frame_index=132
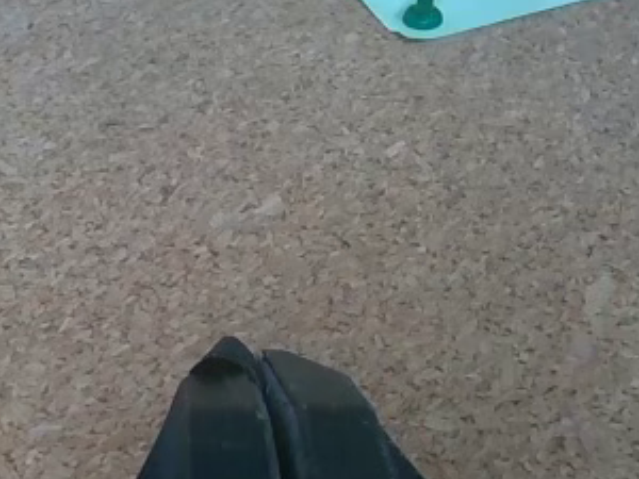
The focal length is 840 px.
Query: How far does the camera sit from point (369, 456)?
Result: 7.6 cm, roughly.
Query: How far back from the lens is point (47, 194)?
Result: 13.2 cm, roughly.
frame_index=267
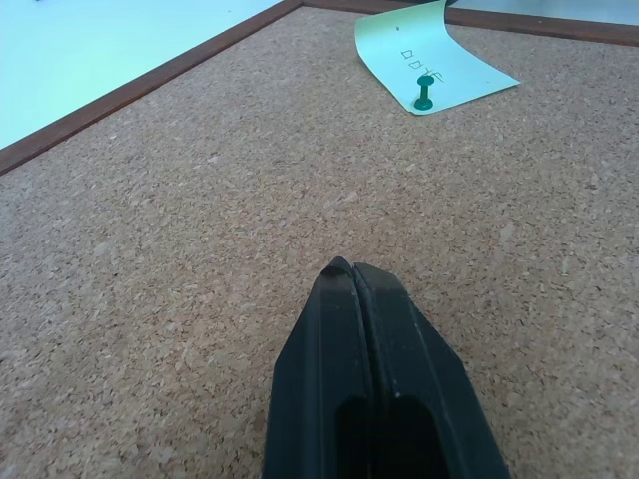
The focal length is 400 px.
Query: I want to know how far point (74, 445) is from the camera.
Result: The camera is 8.8 cm from point (74, 445).
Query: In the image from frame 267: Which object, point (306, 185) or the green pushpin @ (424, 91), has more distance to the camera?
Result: The green pushpin @ (424, 91) sits farther back.
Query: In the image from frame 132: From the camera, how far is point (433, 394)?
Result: About 10.8 cm.
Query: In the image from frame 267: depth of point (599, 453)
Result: The camera is 7.6 cm from point (599, 453).
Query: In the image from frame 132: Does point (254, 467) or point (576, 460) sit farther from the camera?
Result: My answer is point (576, 460).
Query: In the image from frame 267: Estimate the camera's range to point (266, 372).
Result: Around 9.4 cm.
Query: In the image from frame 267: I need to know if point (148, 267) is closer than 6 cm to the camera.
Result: No.
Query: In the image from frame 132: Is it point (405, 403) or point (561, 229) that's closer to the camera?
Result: Pretty sure it's point (405, 403).
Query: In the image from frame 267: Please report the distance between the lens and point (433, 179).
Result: Close to 13.2 cm.
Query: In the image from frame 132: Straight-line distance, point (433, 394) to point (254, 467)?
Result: 4.1 cm or so.
